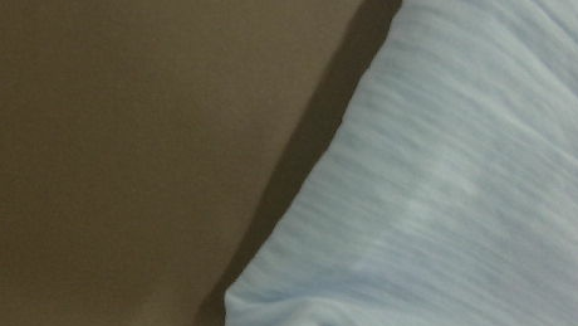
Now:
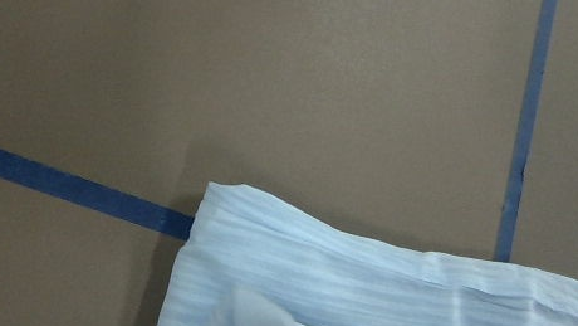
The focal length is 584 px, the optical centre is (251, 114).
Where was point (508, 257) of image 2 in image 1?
out of view
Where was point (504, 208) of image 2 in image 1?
out of view
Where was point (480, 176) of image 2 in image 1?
out of view
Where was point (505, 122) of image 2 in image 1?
out of view
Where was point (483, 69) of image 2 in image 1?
out of view
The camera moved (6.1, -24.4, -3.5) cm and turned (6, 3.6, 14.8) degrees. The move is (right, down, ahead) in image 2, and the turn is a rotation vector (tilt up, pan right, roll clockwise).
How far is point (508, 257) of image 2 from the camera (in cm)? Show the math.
Match in image 1: out of view, so can't triangulate
Depth ≈ 28.5 cm
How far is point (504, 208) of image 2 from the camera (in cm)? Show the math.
Match in image 1: out of view, so can't triangulate
Depth ≈ 28.9 cm
